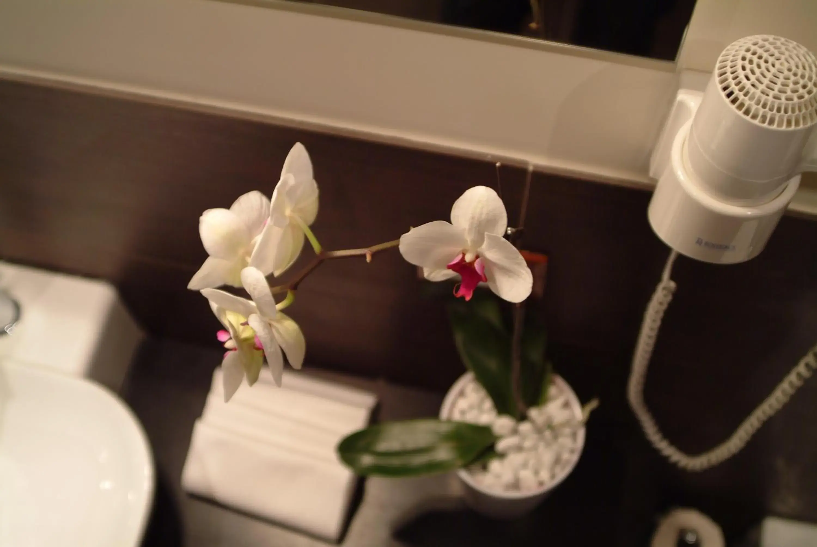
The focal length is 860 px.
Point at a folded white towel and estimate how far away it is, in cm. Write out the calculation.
Location: (278, 450)
Endpoints: (188, 452), (364, 426)
Size in the image = √((364 − 188)² + (452 − 426)²) = 178 px
Actual size ≈ 17.2 cm
Depth = focal length × actual size / size in the image = 860 × 17.2 / 178 = 83.1 cm
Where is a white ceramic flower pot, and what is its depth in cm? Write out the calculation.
Location: (510, 500)
Endpoints: (502, 517), (554, 375)
Size in the image = √((554 − 502)² + (517 − 375)²) = 151 px
Actual size ≈ 13.1 cm
Depth = focal length × actual size / size in the image = 860 × 13.1 / 151 = 74.6 cm
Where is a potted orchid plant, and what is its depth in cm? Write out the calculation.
Location: (492, 339)
Endpoints: (204, 212), (580, 450)
Size in the image = √((580 − 204)² + (450 − 212)²) = 445 px
Actual size ≈ 35.1 cm
Depth = focal length × actual size / size in the image = 860 × 35.1 / 445 = 67.8 cm
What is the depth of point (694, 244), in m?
0.502
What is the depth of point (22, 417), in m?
0.748
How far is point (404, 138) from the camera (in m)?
0.591
